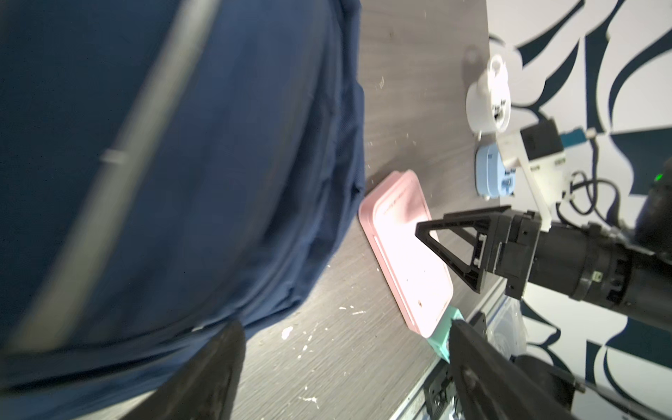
In camera coordinates, point (613, 36) has a depth of thirty-six centimetres.
Measured from the camera, point (591, 70) is forty centimetres away.
The distance from point (488, 174) to point (402, 224) is twenty-six centimetres.
Point (591, 70) and point (613, 36) sit about five centimetres from each other.
